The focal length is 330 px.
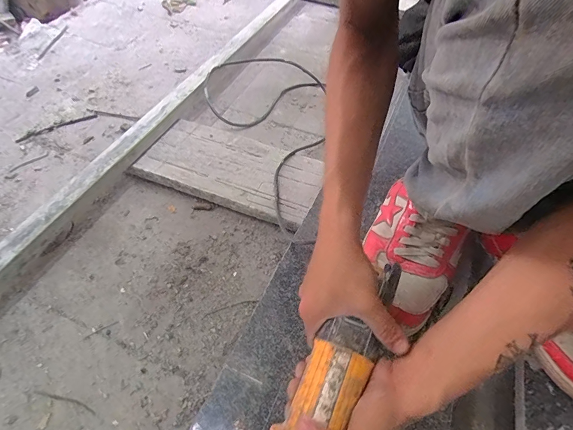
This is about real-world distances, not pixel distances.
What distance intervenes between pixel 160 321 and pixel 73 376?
11.6cm

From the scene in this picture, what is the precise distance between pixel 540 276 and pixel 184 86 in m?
0.663

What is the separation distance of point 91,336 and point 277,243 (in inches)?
11.31

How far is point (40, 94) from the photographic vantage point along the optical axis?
30.03 inches

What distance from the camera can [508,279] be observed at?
266 millimetres

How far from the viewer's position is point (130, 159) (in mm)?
572

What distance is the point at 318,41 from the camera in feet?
3.067

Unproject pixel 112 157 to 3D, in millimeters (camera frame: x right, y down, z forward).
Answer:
(-285, -94, 553)

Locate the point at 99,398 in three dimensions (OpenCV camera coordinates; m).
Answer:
(-0.225, 0.222, 0.390)

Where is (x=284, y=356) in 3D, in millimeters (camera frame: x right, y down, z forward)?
(-2, 163, 373)

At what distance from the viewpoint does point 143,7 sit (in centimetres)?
104.0

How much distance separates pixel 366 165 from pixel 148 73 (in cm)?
71.5

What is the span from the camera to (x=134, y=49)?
35.43 inches

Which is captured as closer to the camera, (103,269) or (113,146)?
(103,269)

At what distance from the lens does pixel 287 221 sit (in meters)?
0.521

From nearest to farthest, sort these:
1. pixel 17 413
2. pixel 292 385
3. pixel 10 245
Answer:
pixel 292 385, pixel 17 413, pixel 10 245

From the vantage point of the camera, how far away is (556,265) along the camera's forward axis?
0.248 meters

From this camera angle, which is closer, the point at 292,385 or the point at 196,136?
the point at 292,385

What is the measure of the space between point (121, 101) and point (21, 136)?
0.670 feet

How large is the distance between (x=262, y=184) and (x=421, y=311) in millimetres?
318

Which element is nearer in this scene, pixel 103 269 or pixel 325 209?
pixel 325 209

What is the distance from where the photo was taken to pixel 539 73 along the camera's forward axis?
12.9 cm

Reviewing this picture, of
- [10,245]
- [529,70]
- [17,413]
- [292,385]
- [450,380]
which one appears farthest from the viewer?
[10,245]
